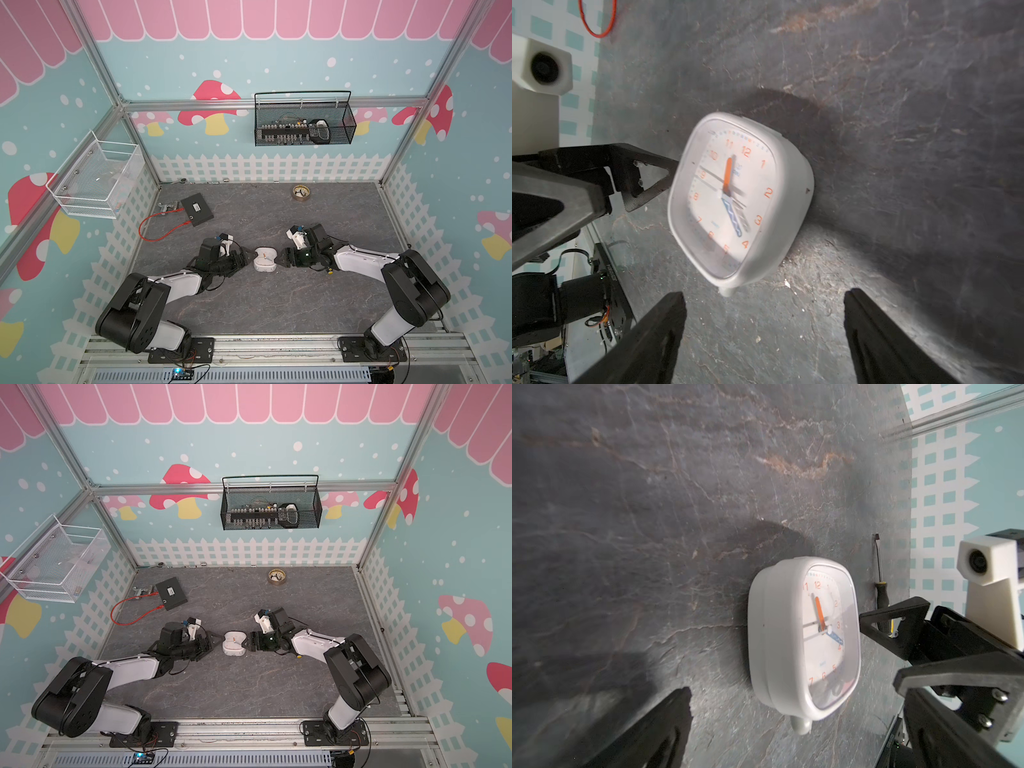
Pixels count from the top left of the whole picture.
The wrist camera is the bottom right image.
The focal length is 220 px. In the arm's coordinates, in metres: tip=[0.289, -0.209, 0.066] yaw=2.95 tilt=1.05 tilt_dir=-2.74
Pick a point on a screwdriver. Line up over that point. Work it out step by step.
Screwdriver: pixel (879, 577)
Where the gripper would land: (718, 676)
Offset right in the picture ≈ 0.302 m
Offset up in the picture ≈ 0.060 m
Picture right, in the arm's axes = (cos(yaw), sin(yaw)) = (cos(2.95), sin(2.95)) = (-0.982, 0.190)
Picture up, in the arm's axes = (-sin(yaw), cos(yaw)) = (-0.190, -0.982)
Move = offset right × picture right + offset up × picture up = 0.302 × (-0.982, 0.190) + 0.060 × (-0.190, -0.982) = (-0.308, -0.002) m
New position = tip + move = (0.289, -0.209) + (-0.308, -0.002) = (-0.019, -0.211) m
Distance to move = √((-0.308)² + (-0.002)²) = 0.308 m
Lined up already (within 0.02 m)? 0.308 ≥ 0.02, so no
